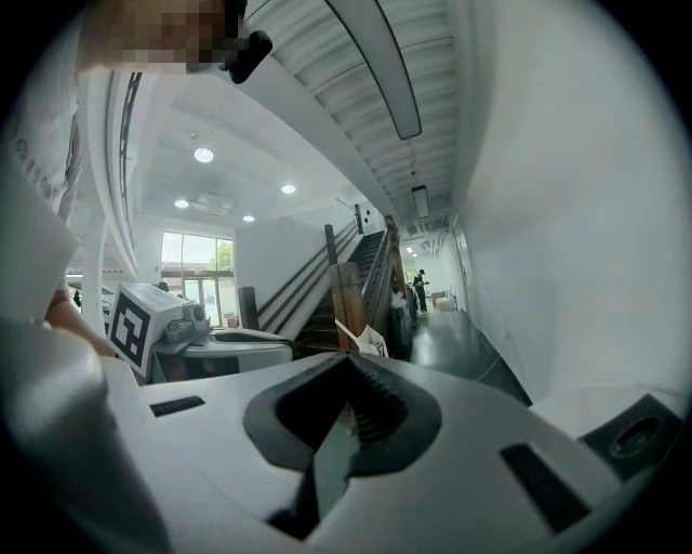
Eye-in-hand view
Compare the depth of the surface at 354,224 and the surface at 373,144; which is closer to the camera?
The surface at 373,144.

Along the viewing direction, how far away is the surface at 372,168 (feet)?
Approximately 6.2 ft.

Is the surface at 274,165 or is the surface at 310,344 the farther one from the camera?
The surface at 274,165.

